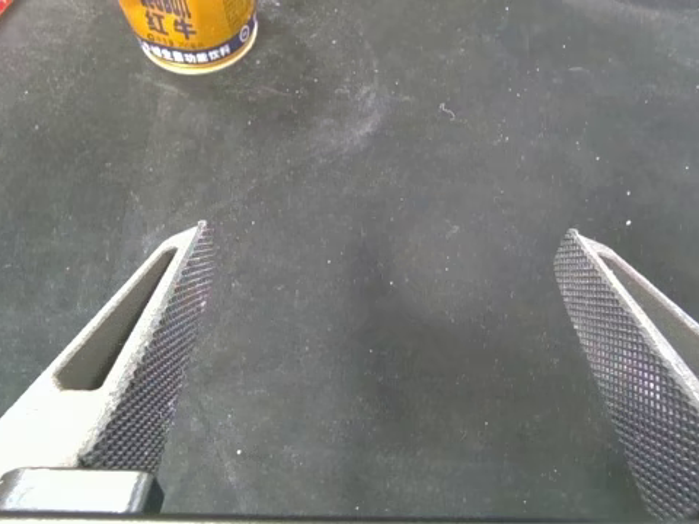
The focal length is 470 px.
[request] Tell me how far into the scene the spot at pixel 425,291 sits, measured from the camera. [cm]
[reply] ~24.3 cm
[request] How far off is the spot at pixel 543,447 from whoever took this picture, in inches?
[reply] ~8.2 in
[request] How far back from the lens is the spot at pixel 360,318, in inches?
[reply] ~9.4 in
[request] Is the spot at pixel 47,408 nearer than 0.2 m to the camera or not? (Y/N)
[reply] Y
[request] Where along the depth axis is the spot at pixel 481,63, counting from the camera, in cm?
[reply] ~30.8 cm
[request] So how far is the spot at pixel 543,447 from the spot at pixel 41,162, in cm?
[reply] ~32.9 cm
